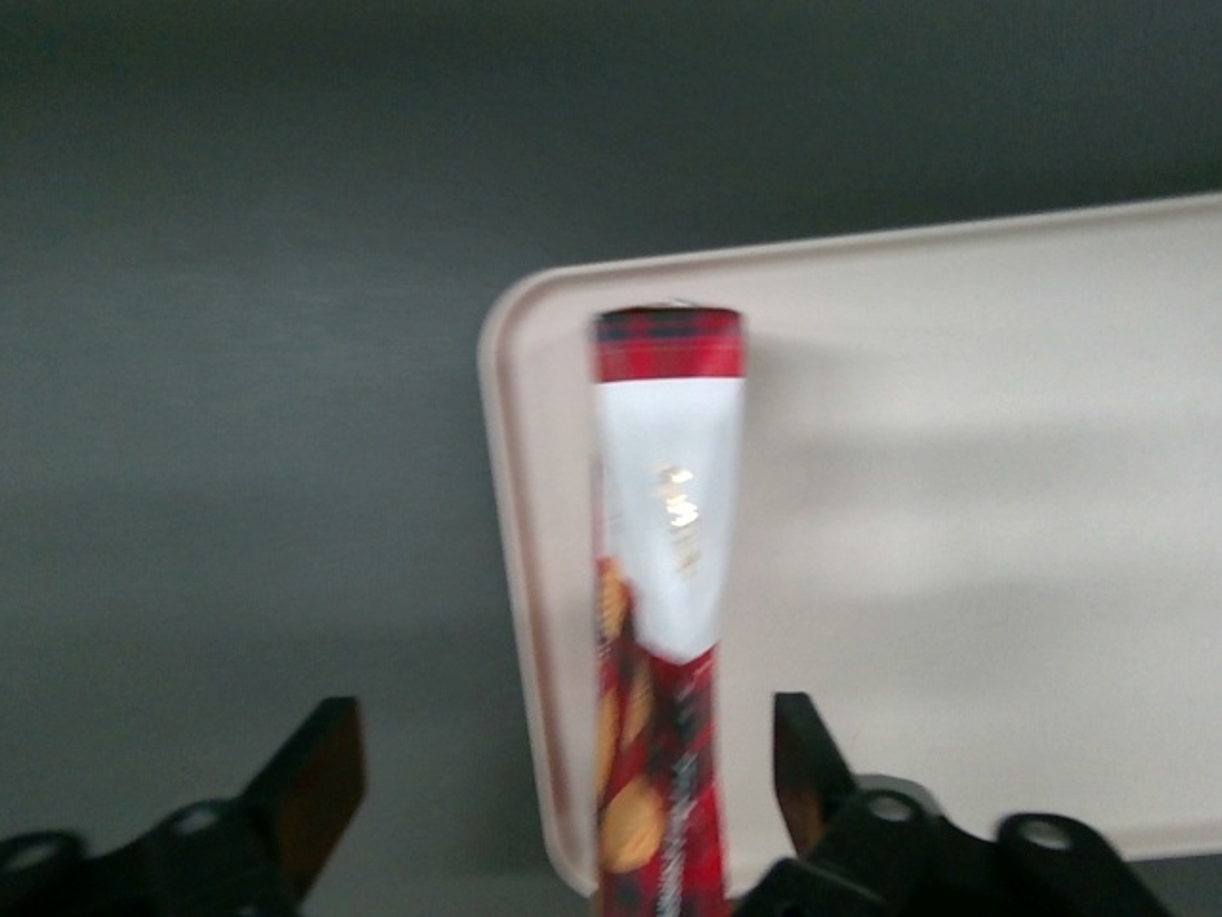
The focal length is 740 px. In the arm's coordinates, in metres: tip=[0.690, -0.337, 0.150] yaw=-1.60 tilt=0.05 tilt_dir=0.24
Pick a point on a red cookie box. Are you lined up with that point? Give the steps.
Red cookie box: pixel (659, 631)
Where the gripper would land: (590, 554)
Offset right in the picture ≈ 0.024 m
Offset up in the picture ≈ 0.006 m (measured parallel to the ground, though from here the point appears below the landing spot)
Picture right, in the arm's axes = (cos(yaw), sin(yaw)) = (cos(-1.60), sin(-1.60)) = (-0.029, -1.000)
Picture up, in the arm's axes = (-sin(yaw), cos(yaw)) = (1.000, -0.029)
Move = offset right × picture right + offset up × picture up = 0.024 × (-0.029, -1.000) + 0.006 × (1.000, -0.029) = (0.005, -0.024) m
New position = tip + move = (0.690, -0.337) + (0.005, -0.024) = (0.695, -0.361) m
Length of the move = √(0.005² + (-0.024)²) = 0.025 m
Lined up (within 0.02 m)? 0.025 ≥ 0.02, so no
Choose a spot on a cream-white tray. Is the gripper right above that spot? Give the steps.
Cream-white tray: pixel (955, 535)
Where the gripper would land: (590, 554)
Offset right in the picture ≈ 0.153 m
Offset up in the picture ≈ 0.006 m
Picture right, in the arm's axes = (cos(yaw), sin(yaw)) = (cos(-1.60), sin(-1.60)) = (-0.029, -1.000)
Picture up, in the arm's axes = (-sin(yaw), cos(yaw)) = (1.000, -0.029)
Move = offset right × picture right + offset up × picture up = 0.153 × (-0.029, -1.000) + 0.006 × (1.000, -0.029) = (0.002, -0.153) m
New position = tip + move = (0.690, -0.337) + (0.002, -0.153) = (0.692, -0.490) m
Length of the move = √(0.002² + (-0.153)²) = 0.153 m
Lined up (within 0.02 m)? 0.153 ≥ 0.02, so no
